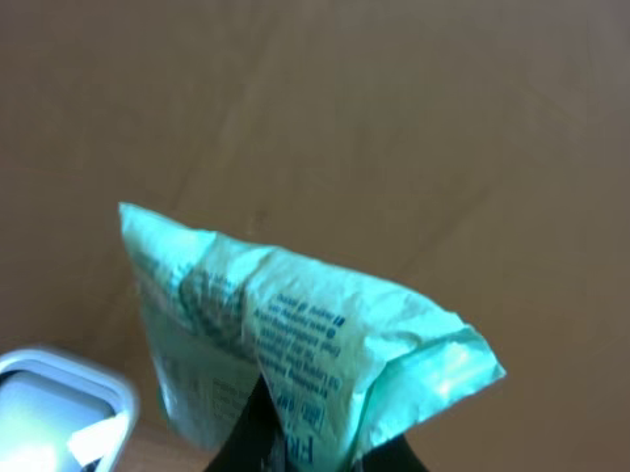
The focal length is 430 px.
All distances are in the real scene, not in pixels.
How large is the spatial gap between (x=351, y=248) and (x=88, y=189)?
15.7 cm

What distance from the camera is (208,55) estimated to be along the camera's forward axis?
0.205 m

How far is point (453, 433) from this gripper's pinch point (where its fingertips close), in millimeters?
324

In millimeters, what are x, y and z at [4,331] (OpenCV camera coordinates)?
(-225, 69, 315)

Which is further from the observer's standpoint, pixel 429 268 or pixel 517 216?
pixel 429 268

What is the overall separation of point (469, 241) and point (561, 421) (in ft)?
0.708

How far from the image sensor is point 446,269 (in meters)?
0.268

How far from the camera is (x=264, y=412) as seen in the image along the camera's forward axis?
0.071m

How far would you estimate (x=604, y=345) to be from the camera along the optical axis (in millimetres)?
300

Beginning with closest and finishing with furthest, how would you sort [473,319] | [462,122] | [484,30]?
[484,30]
[462,122]
[473,319]

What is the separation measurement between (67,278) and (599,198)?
33.5cm

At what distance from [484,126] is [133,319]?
261 mm

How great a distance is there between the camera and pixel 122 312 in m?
0.302

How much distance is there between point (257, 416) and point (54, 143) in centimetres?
22.6

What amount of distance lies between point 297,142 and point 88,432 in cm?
20.3

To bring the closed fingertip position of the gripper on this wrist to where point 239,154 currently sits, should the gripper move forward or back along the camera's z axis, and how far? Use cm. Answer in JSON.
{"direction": "forward", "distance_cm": 13.7}

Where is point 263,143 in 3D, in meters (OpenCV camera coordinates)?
(-0.027, -0.049, 0.227)

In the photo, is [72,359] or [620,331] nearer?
[72,359]

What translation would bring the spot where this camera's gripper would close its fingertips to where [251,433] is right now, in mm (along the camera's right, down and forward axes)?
(-13, -5, -30)

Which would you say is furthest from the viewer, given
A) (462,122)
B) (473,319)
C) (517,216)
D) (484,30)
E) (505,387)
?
(505,387)

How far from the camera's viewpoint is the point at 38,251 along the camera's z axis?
277mm

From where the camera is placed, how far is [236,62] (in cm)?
20.5

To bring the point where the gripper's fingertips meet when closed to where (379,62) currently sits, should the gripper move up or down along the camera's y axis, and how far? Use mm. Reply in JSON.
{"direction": "up", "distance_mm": 117}

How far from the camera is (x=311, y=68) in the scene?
0.204 meters

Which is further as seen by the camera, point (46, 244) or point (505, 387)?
point (505, 387)

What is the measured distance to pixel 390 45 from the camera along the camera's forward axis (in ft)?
0.645

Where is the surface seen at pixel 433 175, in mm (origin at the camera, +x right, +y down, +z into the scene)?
(66, -34, 232)
